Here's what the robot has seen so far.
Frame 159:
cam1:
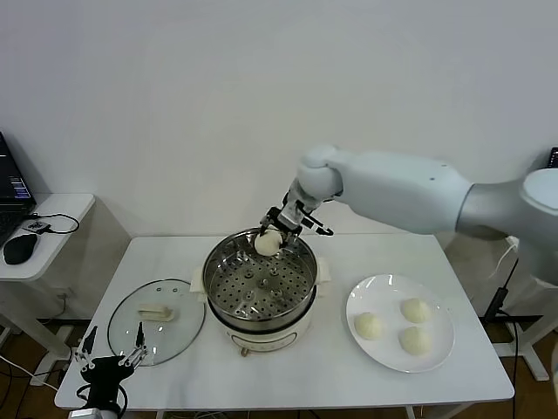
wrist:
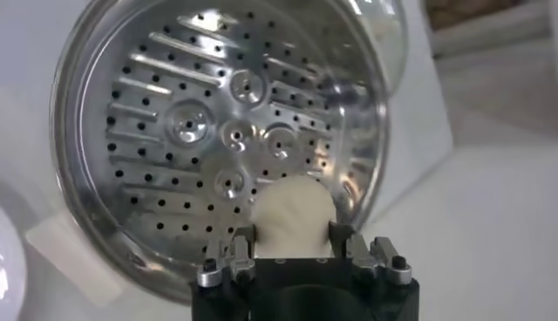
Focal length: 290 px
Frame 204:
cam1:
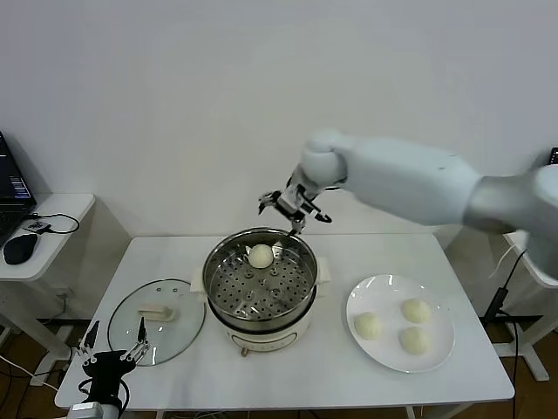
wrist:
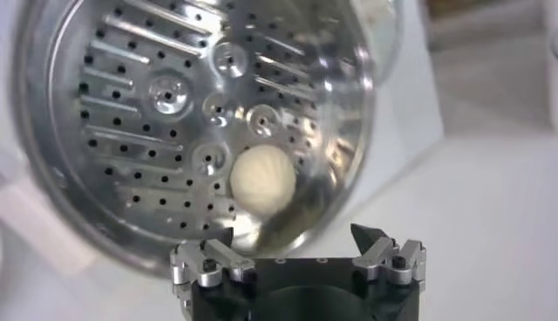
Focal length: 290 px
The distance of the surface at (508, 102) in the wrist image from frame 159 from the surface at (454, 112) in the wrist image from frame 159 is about 13.6 centimeters.
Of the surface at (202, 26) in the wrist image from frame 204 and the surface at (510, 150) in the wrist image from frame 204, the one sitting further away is the surface at (510, 150) in the wrist image from frame 204.
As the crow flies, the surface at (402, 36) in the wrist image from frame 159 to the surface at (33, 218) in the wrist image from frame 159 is 70.9 centimeters.
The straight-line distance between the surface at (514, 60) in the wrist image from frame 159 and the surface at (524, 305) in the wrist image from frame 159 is 102.9 centimeters.
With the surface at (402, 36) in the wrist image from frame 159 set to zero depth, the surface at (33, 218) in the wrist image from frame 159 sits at -25.9 centimeters.
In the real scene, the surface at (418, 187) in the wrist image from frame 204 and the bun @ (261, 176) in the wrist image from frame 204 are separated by 45.2 centimeters, point to point.
